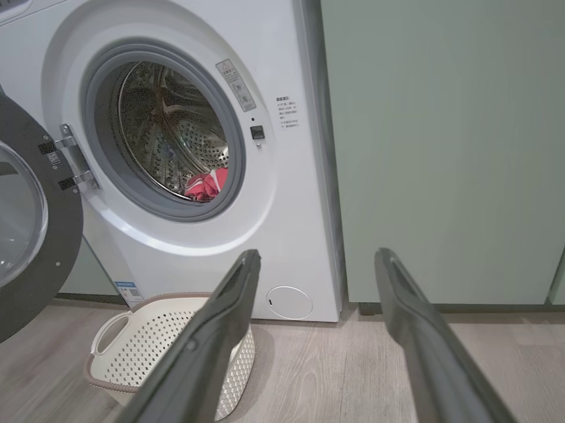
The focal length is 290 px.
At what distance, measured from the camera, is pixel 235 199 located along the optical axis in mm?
637

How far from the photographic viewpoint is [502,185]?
1.534 ft

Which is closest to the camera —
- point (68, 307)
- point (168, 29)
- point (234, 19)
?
point (234, 19)

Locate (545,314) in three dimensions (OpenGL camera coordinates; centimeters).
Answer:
(65.0, -25.3, -61.1)

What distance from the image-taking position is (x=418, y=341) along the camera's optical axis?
0.068 m

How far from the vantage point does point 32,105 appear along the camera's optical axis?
0.647 meters

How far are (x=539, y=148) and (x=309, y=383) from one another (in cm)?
63.2

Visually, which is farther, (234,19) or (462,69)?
(234,19)

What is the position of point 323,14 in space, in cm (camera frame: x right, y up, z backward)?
(6.1, 28.8, -43.5)

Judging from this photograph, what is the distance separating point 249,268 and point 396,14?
0.466 m

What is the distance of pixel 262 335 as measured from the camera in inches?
29.74

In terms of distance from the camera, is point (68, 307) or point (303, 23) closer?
point (303, 23)

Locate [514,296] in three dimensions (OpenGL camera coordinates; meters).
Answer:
(0.505, -0.185, -0.554)

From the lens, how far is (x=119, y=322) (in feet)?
2.226

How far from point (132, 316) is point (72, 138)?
41.9cm

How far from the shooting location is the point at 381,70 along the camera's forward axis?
0.446 meters

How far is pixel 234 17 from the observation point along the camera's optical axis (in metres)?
0.460

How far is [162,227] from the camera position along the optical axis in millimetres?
727

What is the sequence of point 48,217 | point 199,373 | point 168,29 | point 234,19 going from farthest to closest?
point 48,217 → point 168,29 → point 234,19 → point 199,373

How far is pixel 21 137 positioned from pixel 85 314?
672mm

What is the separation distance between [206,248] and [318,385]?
406 millimetres

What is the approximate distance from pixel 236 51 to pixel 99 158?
0.408 meters

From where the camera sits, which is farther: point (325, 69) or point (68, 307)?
point (68, 307)
